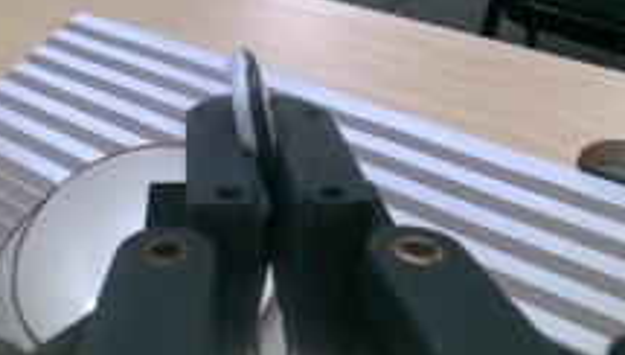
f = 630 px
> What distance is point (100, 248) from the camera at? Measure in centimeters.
approx. 28.4 centimeters
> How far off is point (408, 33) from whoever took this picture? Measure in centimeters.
approx. 46.6 centimeters
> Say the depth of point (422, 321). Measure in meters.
approx. 0.065 meters
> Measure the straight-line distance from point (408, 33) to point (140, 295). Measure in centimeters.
approx. 42.8 centimeters
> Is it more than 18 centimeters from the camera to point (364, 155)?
yep
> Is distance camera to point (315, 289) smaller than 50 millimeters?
nope
